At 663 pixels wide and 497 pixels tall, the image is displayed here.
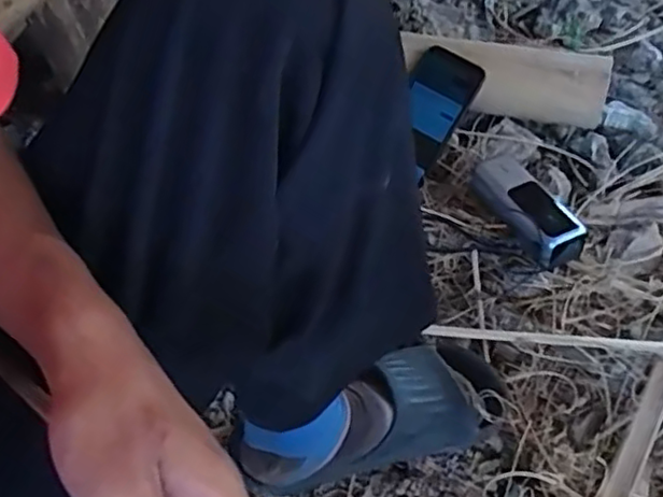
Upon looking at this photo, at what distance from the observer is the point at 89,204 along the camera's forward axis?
35.3 cm

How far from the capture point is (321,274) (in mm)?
432

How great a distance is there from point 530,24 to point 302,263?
79.6 cm

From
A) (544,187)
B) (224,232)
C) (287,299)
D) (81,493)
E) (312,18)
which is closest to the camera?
(81,493)

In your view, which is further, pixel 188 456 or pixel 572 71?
pixel 572 71

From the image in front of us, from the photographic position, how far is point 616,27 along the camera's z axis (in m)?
1.020

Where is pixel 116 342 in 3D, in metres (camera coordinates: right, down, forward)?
(-0.091, 0.040, 0.297)

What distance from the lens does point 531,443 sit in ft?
2.081

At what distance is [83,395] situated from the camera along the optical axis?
0.274 m

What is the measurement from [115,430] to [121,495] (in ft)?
0.079

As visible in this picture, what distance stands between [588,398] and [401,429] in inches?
7.83

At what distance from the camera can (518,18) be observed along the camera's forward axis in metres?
1.065

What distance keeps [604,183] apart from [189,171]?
64.9 centimetres

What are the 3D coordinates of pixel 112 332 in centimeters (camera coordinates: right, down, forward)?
(-9.4, 3.6, 30.0)

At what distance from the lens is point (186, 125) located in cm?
32.8

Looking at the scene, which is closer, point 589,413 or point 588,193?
point 589,413

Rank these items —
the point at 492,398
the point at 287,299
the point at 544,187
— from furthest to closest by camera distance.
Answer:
the point at 544,187 → the point at 492,398 → the point at 287,299

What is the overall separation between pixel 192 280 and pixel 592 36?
0.864 m

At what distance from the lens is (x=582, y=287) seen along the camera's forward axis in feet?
2.411

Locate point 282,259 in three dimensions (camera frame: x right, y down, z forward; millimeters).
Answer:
(-28, 7, 399)

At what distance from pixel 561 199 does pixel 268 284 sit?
500mm

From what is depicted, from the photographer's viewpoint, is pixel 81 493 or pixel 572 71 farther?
pixel 572 71

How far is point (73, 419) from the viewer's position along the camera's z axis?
270 millimetres
